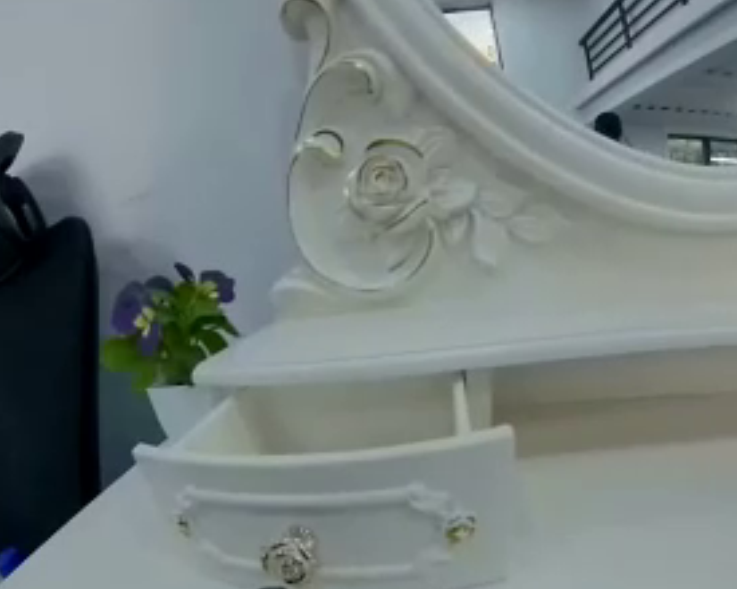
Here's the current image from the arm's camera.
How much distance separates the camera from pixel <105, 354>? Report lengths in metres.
The camera is 0.304 m from pixel <105, 354>.
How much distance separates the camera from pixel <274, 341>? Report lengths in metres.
The camera is 0.284 m from pixel <274, 341>.
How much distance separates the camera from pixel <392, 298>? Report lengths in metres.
The camera is 0.332 m from pixel <392, 298>.
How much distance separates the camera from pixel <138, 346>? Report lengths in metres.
The camera is 0.297 m from pixel <138, 346>.
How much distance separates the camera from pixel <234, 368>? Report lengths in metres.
The camera is 0.235 m from pixel <234, 368>.
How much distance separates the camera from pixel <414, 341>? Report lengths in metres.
The camera is 0.229 m from pixel <414, 341>.
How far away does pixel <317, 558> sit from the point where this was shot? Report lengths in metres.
Maybe 0.145 m.
